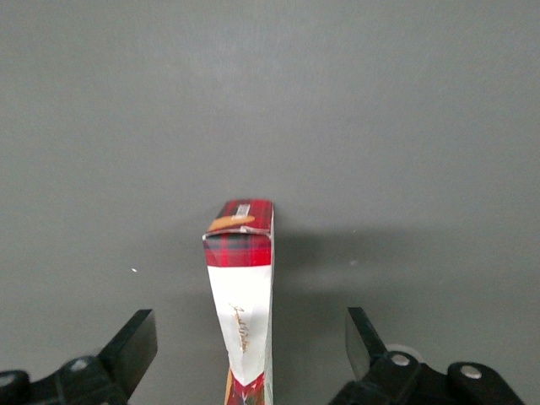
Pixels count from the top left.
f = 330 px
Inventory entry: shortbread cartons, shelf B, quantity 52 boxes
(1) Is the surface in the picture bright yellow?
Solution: No, it's grey.
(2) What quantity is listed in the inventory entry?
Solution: 52 boxes
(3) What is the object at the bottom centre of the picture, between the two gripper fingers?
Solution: A narrow cardboard box.
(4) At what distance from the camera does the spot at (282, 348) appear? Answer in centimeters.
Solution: 32.4 cm.
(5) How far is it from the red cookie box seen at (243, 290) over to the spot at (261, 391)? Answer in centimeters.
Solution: 7.4 cm.
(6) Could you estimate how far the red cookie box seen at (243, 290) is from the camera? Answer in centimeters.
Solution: 20.2 cm.
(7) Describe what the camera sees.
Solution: A narrow red and white box with a tartan pattern sits on a plain grey surface, casting a soft shadow to its right. Two black gripper fingers reach in from the lower left and lower right corners. The rest of the surface is almost empty, with only a few tiny specks on it.
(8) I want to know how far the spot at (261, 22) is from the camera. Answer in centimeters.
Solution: 26.4 cm.
